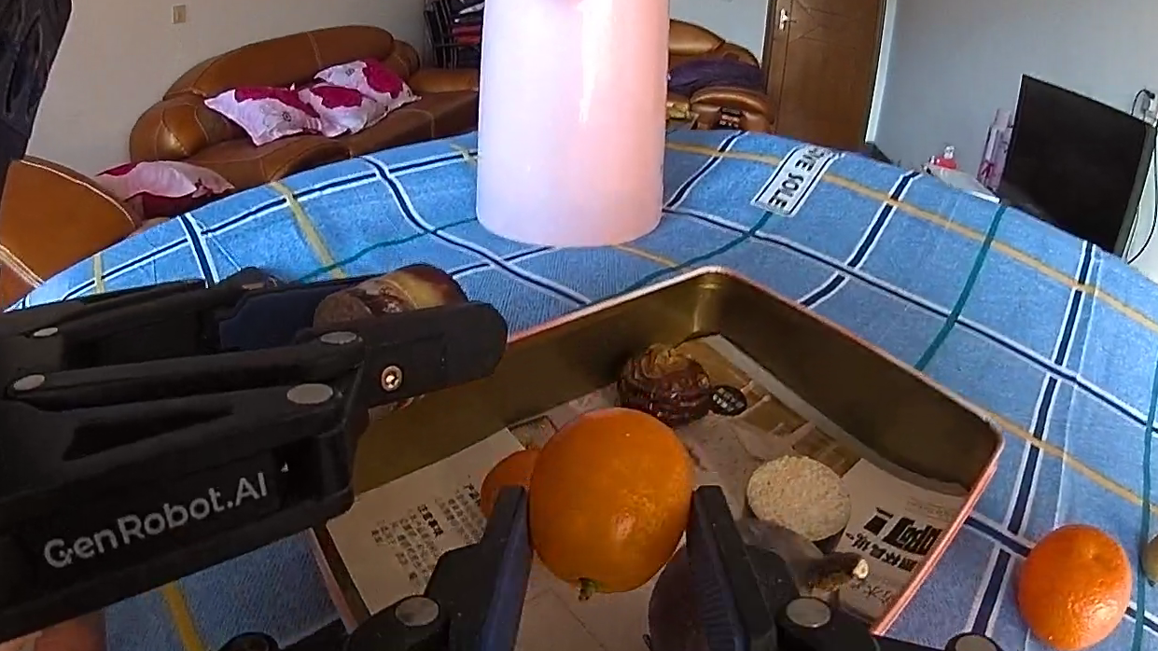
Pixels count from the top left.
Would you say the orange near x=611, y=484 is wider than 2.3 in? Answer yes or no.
No
